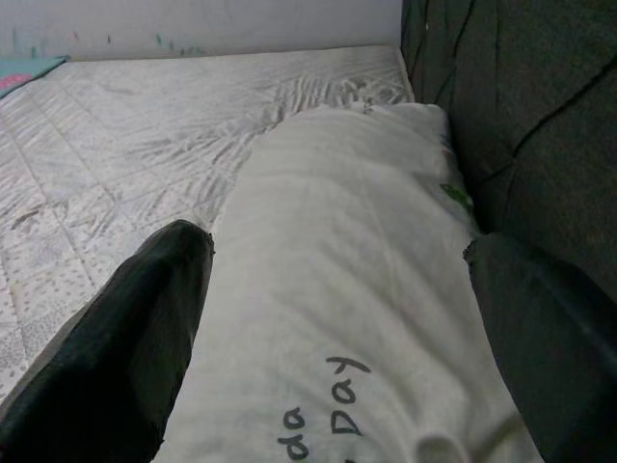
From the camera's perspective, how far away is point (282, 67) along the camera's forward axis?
1.179 metres

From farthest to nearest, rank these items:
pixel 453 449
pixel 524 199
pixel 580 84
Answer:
pixel 524 199, pixel 580 84, pixel 453 449

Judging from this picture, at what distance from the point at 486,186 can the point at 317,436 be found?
1.149 ft

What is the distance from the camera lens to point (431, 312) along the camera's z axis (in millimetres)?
296

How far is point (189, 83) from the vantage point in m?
1.153

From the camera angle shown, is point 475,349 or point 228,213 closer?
point 475,349

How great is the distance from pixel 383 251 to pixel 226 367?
15.9 cm

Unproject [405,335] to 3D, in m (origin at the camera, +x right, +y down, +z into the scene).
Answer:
(0.070, 0.076, 0.283)

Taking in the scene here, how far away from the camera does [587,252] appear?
268mm

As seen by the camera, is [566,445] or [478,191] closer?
[566,445]

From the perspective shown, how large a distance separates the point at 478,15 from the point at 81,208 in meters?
0.695

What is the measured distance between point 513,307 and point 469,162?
50.0cm

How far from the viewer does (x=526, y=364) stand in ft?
0.257

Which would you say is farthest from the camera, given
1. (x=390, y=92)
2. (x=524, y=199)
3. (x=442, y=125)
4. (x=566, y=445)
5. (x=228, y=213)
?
(x=390, y=92)

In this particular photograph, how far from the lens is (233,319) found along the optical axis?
331 mm

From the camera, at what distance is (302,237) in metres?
0.367

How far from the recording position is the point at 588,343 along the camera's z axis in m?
0.062

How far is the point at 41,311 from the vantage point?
530mm

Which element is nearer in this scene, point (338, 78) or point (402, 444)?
point (402, 444)

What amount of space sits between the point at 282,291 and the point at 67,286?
40.0 centimetres

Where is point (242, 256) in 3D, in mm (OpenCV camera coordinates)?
(-63, 26, 381)

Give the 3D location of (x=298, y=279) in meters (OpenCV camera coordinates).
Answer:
(-0.008, 0.042, 0.332)

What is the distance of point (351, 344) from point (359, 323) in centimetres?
1.8
